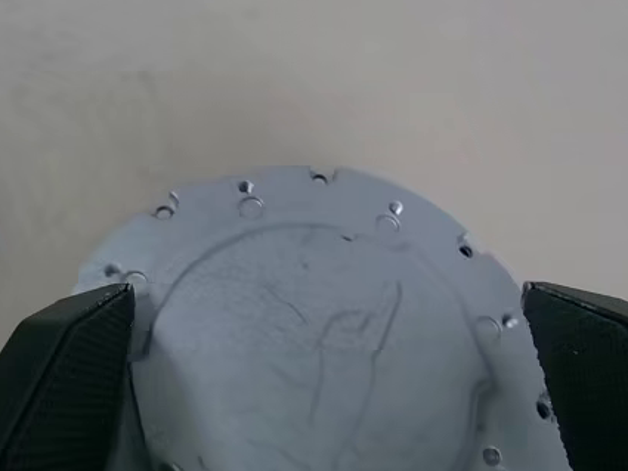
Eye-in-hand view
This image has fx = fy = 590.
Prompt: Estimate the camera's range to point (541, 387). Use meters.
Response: Roughly 0.101 m

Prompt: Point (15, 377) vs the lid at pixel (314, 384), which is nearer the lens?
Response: Point (15, 377)

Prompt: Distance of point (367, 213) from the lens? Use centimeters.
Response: Roughly 11.1 cm

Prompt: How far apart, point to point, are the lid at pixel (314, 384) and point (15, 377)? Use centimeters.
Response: Roughly 4.6 cm

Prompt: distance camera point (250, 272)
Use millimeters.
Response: Roughly 102 mm

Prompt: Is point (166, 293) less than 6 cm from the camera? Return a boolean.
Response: False

